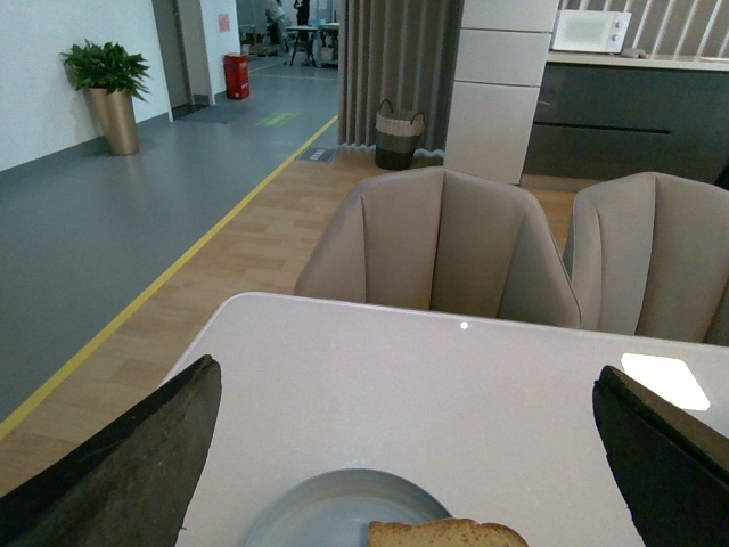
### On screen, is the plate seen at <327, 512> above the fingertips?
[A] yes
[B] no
B

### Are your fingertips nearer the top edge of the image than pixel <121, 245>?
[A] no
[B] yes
A

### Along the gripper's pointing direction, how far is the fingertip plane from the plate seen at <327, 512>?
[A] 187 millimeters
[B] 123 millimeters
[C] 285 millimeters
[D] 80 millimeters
A

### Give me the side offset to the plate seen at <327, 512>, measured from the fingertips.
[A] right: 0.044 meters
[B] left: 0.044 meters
B

